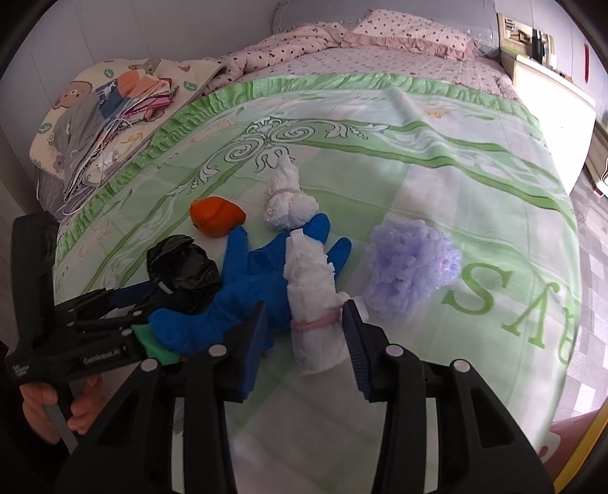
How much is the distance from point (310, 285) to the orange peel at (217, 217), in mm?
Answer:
approx 141mm
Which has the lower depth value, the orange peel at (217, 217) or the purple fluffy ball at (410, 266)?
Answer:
The purple fluffy ball is closest.
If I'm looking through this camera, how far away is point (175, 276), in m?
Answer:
Depth: 0.167m.
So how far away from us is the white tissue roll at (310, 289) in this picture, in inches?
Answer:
4.7in.
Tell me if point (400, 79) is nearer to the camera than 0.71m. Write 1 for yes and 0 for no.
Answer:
1
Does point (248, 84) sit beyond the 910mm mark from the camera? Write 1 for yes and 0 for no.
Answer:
0
